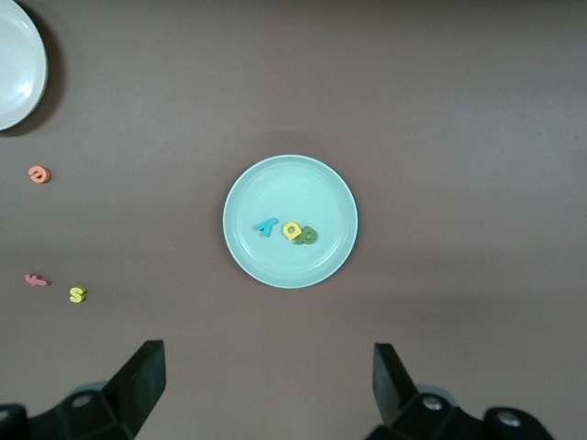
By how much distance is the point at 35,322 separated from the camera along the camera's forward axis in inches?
22.61

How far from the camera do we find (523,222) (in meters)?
0.546

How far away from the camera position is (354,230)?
1.726 feet

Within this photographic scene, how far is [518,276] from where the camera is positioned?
557 millimetres

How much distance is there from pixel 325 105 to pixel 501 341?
46.9 cm

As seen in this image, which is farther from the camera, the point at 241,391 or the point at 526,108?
the point at 241,391

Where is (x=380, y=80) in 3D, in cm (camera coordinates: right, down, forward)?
(12.4, -20.8, 52.1)

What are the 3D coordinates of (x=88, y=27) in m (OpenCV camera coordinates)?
(-0.304, -0.284, 0.515)

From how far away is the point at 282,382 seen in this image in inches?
22.98

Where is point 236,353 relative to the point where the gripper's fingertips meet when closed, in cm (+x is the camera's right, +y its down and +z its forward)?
(-8.7, 15.6, 41.4)

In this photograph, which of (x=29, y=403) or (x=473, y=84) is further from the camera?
(x=29, y=403)

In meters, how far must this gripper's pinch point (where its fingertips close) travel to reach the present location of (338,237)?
0.386

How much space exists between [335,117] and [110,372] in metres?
0.550

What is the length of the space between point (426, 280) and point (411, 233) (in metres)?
0.080

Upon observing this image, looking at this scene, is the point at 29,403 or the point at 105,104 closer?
the point at 105,104

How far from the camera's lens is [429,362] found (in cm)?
57.6

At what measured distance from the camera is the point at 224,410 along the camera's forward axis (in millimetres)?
591

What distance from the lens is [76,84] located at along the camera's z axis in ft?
1.723

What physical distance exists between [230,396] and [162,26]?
0.588m

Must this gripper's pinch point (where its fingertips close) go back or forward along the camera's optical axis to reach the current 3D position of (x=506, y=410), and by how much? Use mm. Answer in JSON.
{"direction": "back", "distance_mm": 65}

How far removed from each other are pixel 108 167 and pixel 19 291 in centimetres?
25.4

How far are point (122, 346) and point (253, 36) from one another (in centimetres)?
52.9

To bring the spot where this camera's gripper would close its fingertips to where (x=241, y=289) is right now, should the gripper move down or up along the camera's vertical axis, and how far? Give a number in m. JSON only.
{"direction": "down", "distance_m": 0.048}

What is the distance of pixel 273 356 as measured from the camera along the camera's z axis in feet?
1.895

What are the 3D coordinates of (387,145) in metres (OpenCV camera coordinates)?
(0.138, -0.115, 0.533)
